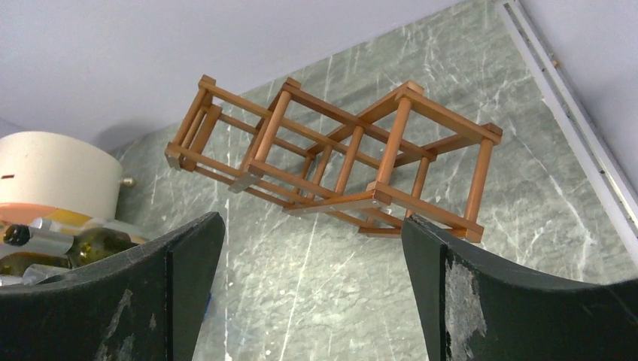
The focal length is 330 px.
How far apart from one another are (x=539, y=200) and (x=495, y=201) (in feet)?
0.18

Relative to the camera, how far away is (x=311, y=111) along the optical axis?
682 millimetres

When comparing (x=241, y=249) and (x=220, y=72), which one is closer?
(x=241, y=249)

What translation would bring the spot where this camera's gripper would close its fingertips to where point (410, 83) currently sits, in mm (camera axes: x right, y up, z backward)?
(94, 117, -188)

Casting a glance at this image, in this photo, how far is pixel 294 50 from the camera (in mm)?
708

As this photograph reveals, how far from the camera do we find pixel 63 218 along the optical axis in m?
0.64

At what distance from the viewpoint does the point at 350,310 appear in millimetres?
499

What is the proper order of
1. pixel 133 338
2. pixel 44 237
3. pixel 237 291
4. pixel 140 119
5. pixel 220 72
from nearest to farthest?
1. pixel 133 338
2. pixel 44 237
3. pixel 237 291
4. pixel 220 72
5. pixel 140 119

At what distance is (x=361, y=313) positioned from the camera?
0.49 meters

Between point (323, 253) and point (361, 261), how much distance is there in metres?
0.07

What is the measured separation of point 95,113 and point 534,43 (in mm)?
976

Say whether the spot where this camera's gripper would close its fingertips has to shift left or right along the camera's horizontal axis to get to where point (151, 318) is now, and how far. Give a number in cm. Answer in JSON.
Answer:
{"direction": "left", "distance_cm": 4.2}

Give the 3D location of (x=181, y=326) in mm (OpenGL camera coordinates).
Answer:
(-47, -49, -107)

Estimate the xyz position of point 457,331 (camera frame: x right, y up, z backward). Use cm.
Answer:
(3.5, -4.1, -8.6)

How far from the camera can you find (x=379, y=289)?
494mm

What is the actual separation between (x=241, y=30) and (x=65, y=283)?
67.6 cm

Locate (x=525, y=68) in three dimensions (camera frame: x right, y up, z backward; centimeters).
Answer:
(33.1, 18.2, -53.3)

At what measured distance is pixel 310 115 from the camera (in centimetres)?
68.1

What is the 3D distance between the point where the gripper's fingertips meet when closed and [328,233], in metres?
0.42

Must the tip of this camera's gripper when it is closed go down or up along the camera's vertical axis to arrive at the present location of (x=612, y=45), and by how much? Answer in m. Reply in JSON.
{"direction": "up", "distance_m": 0.184}

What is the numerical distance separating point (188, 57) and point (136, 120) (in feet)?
0.91

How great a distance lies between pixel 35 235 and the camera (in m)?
0.43

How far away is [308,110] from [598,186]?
1.636 ft

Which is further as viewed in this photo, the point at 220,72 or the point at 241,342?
the point at 220,72

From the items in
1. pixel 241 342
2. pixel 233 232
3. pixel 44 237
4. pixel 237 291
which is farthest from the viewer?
pixel 233 232

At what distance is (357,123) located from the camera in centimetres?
42.1

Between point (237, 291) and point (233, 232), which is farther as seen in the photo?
point (233, 232)
